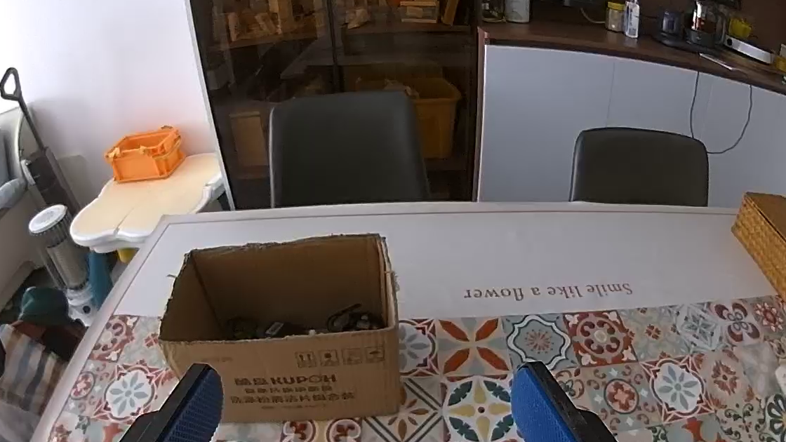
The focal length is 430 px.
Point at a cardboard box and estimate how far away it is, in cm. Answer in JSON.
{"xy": [334, 373], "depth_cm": 40.8}
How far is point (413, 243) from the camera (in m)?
0.726
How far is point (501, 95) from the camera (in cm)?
109.9
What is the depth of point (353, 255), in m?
0.506
